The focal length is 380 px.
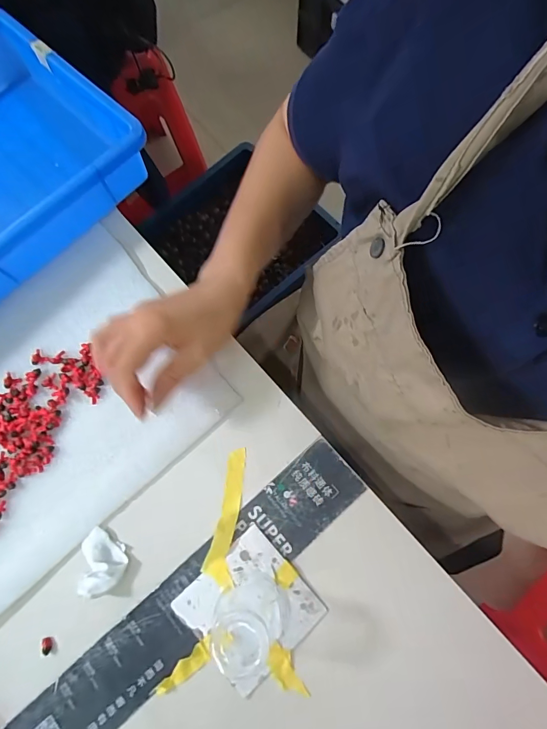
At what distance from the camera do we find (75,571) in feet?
1.05

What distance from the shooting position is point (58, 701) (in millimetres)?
302

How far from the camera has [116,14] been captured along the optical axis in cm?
71.9

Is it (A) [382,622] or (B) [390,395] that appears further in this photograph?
(A) [382,622]

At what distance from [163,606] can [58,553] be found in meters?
0.10

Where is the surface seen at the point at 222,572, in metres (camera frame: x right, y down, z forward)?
(-0.043, 0.172, 0.317)

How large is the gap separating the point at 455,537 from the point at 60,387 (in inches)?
18.83

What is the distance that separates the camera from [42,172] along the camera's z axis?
1.361ft

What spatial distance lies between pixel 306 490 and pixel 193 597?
12.7cm

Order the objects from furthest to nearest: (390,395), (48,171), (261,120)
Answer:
(261,120)
(48,171)
(390,395)

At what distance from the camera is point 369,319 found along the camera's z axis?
0.830 ft

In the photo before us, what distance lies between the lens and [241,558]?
319 mm

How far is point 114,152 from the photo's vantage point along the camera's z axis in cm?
34.9

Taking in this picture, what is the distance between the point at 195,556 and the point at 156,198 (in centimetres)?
97.4

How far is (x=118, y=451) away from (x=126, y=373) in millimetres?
103

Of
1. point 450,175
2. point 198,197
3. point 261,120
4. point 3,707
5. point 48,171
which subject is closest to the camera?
point 450,175

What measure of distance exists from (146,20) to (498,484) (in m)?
1.00

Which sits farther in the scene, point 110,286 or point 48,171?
point 48,171

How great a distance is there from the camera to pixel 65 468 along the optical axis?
34.0cm

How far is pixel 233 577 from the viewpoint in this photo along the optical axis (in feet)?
1.03

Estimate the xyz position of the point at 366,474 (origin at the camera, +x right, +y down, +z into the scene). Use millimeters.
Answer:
(104, 123, 430)

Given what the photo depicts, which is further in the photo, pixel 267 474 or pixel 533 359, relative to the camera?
pixel 267 474

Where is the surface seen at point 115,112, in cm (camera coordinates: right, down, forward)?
(-14.6, -23.3, 35.4)
